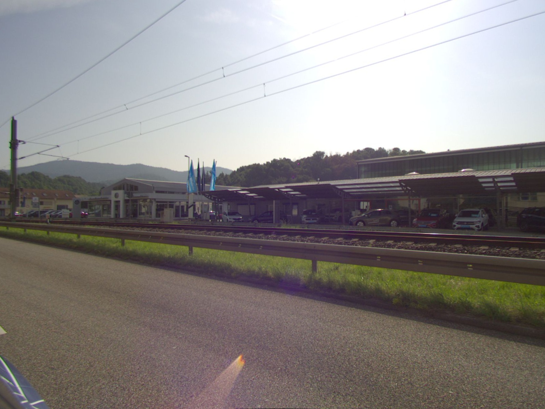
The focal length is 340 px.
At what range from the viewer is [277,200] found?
39.0 m

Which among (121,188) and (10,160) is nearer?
(10,160)

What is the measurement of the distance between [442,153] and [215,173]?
27.5 meters

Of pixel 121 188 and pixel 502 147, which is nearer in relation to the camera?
pixel 502 147

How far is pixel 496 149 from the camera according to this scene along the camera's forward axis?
35696mm

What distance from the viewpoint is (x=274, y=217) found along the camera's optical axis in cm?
3376

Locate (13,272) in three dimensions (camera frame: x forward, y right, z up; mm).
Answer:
(8351, -6264, -1601)

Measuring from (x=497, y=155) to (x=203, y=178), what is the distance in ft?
114

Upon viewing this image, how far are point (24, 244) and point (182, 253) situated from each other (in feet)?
34.1

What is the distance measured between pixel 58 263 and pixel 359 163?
41202 millimetres

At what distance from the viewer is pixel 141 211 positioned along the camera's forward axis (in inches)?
2168

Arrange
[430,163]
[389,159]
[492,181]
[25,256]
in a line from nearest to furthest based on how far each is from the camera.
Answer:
[25,256] → [492,181] → [430,163] → [389,159]

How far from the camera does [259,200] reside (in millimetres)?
40011

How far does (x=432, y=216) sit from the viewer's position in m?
24.7

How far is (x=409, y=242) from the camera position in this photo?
10.3 meters

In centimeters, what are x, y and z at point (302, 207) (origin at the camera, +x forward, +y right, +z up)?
(3682, 329, -35)

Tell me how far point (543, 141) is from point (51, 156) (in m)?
51.3

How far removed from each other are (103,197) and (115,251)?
55.2 meters

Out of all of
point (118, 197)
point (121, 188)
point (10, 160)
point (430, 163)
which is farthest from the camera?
point (121, 188)

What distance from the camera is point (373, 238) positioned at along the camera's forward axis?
35.9ft

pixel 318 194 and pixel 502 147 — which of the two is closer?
pixel 318 194

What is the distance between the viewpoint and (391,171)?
43136 mm

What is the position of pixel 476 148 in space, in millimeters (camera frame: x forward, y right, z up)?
(41273, 25044, 6682)
